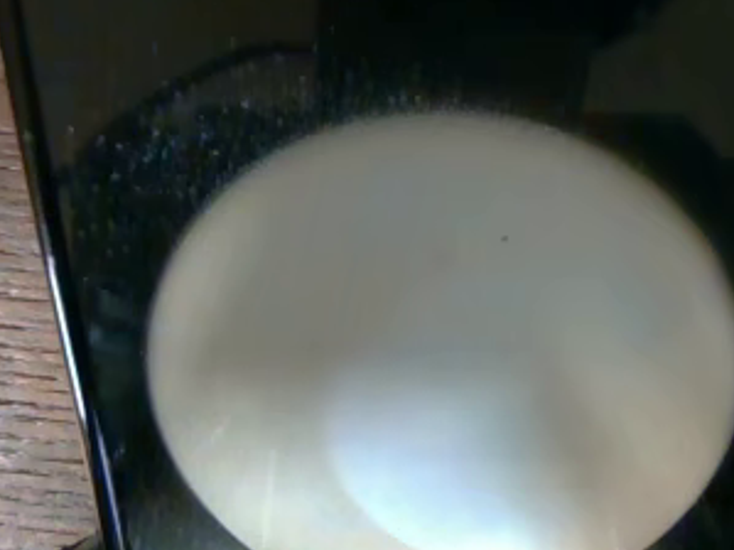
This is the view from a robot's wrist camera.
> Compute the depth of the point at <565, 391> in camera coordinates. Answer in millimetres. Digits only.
71
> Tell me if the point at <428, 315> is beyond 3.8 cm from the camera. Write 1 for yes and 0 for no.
1
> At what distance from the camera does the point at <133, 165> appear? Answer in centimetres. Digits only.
6.7
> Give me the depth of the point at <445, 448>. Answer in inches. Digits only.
2.9
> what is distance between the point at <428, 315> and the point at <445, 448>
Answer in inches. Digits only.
0.6
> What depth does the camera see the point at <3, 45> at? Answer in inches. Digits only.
2.6
